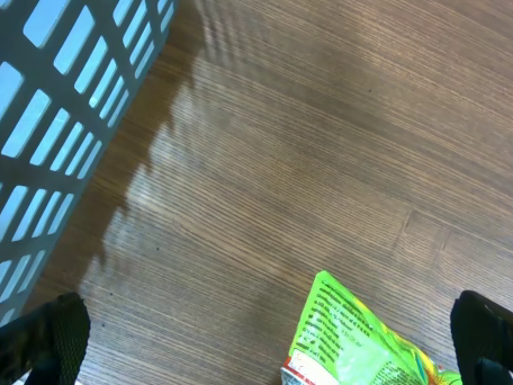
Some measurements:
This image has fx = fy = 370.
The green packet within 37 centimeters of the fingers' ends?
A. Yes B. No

A. Yes

